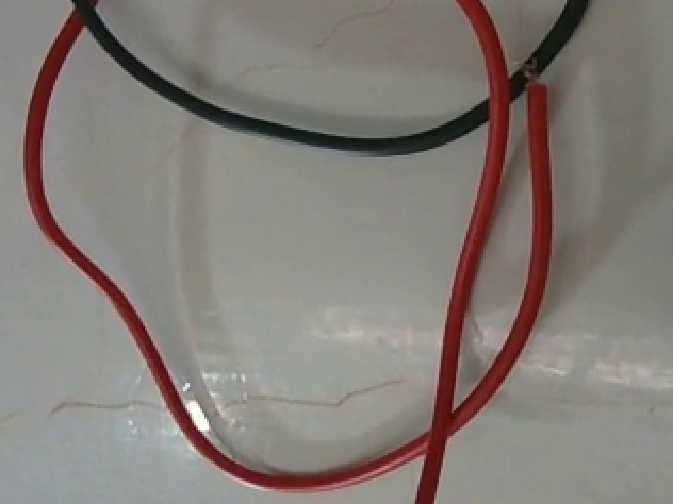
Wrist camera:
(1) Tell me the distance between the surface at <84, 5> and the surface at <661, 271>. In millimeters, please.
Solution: 121 millimeters
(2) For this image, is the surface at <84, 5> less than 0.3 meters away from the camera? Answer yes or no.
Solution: Yes
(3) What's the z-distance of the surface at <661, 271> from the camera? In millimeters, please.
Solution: 132 millimeters
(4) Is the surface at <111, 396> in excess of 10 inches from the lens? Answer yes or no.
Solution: No
